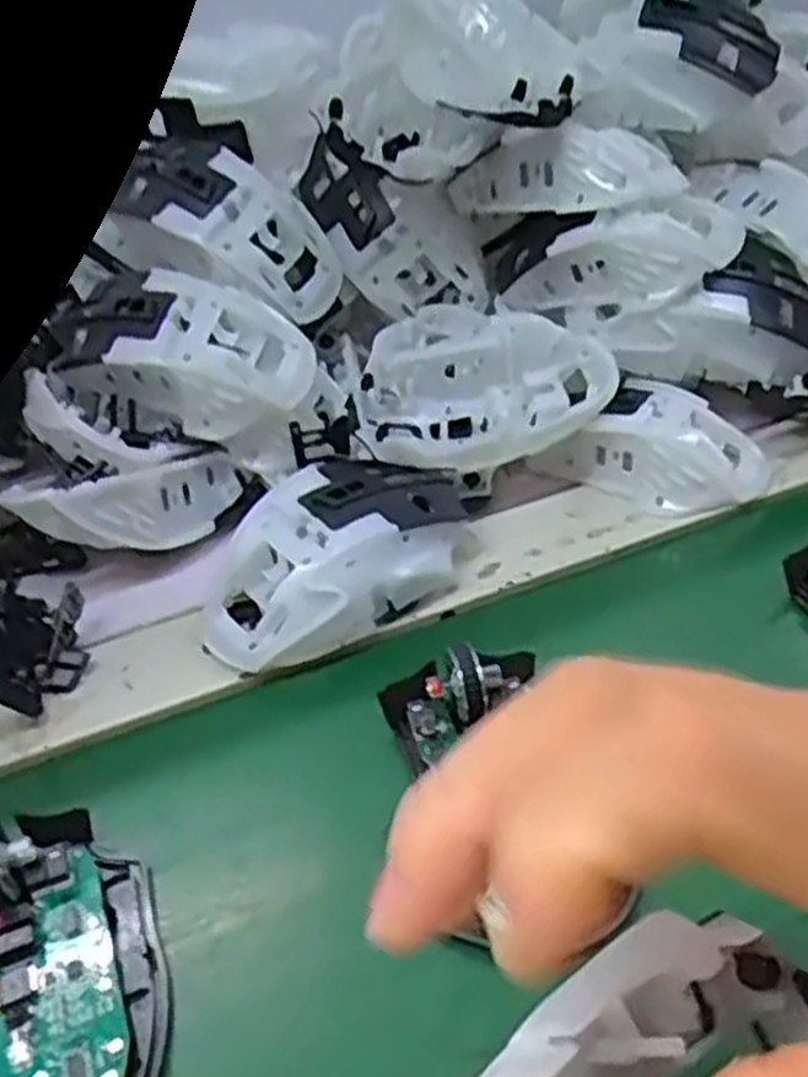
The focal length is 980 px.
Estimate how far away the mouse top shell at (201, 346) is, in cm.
42.3
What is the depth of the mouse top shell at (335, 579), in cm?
38.6
